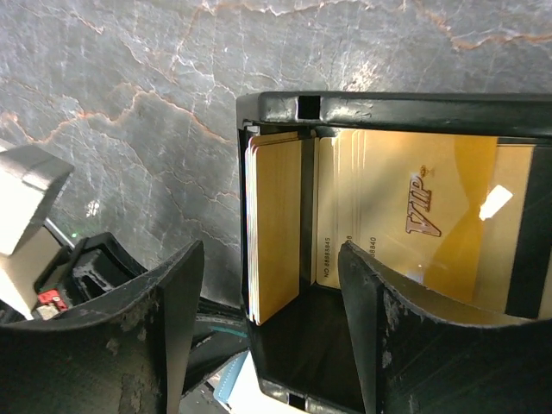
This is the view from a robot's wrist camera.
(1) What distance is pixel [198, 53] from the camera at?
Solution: about 20 centimeters
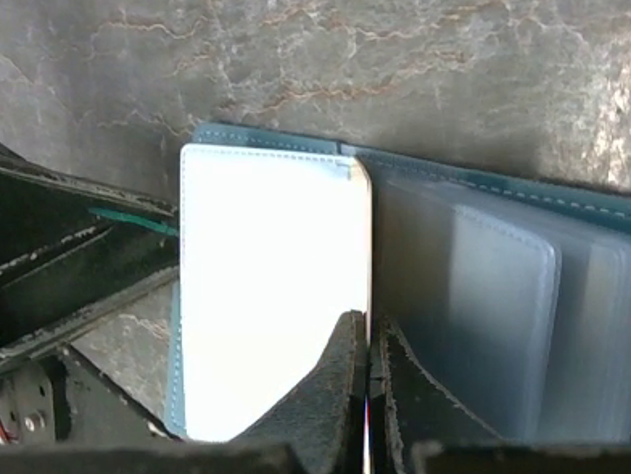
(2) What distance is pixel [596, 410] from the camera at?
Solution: about 12 centimeters
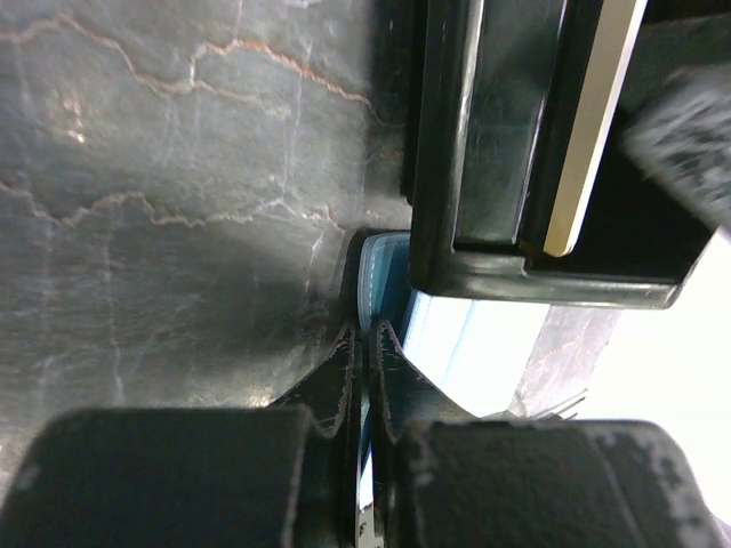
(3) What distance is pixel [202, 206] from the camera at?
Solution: about 9 centimeters
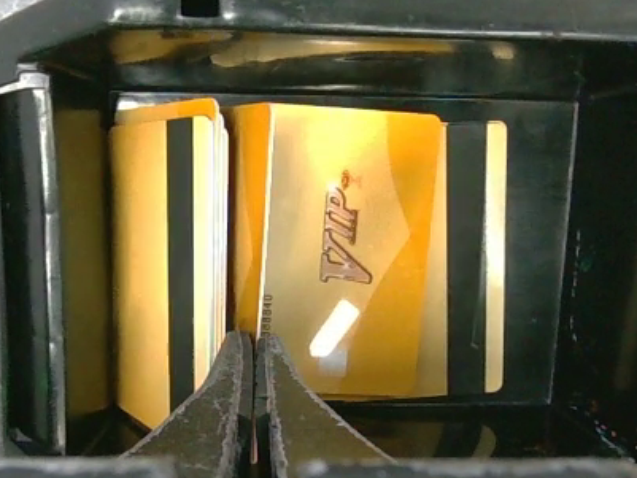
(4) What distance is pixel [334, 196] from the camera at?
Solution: about 17 centimeters
